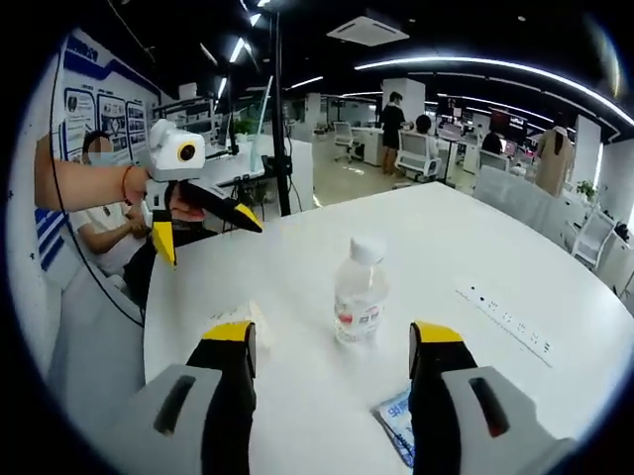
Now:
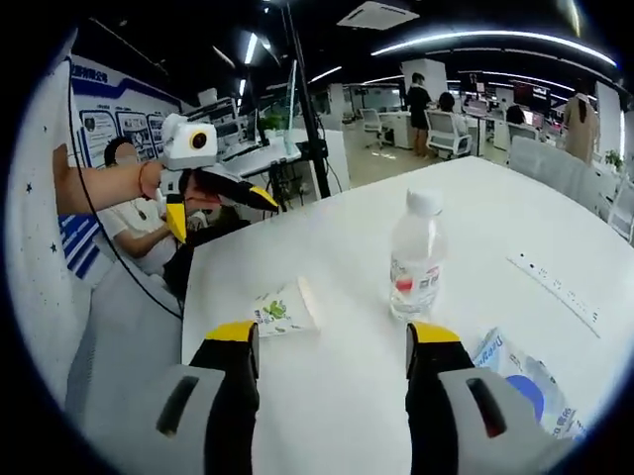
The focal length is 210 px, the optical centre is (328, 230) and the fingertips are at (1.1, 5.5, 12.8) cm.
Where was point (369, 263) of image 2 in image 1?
[320, 291]
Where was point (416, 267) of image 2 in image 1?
[356, 304]
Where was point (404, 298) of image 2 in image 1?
[346, 329]
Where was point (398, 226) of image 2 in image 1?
[343, 268]
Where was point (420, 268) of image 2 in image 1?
[360, 306]
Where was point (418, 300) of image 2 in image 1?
[361, 331]
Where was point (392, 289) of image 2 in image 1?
[336, 320]
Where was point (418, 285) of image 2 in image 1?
[358, 320]
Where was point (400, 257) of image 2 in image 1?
[342, 295]
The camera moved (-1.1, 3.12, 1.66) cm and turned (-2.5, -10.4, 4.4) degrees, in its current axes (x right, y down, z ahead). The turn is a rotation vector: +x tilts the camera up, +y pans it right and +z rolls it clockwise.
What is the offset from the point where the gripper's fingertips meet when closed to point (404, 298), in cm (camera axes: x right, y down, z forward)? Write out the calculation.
Same point in image 1: (346, 329)
Lens distortion: too large to triangulate
Depth ≈ 21.1 cm
Right of the camera ≈ 8.4 cm
Down from the camera ≈ 7.4 cm
Offset = (right, down, depth) - fingertips = (8.4, 7.4, 21.1) - (1.1, 5.5, 12.8) = (7.3, 1.9, 8.3) cm
Between the fingers? no
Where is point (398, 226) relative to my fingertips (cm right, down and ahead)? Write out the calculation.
Same point in image 1: (343, 268)
Lens distortion: small
Without the rotation = (343, 268) rotated by (2.5, 10.4, -4.4) degrees = (385, 257)
Disparity in y = 257 - 226 = 31 px
Pixels from centre = 257 - 230 = 27 px
Depth = (focal length * move down - pixels from centre * move ahead) / disparity = (210 * 3.12 - 27 * 1.66) / 31 = (655.2 - 44.82) / 31 = 610.38 / 31 = 19.7 cm
Right of the camera ≈ 6.9 cm
Down from the camera ≈ -0.5 cm
Offset = (right, down, depth) - fingertips = (6.9, -0.5, 19.7) - (1.1, 5.5, 12.8) = (5.8, -6.0, 6.9) cm
Between the fingers? no
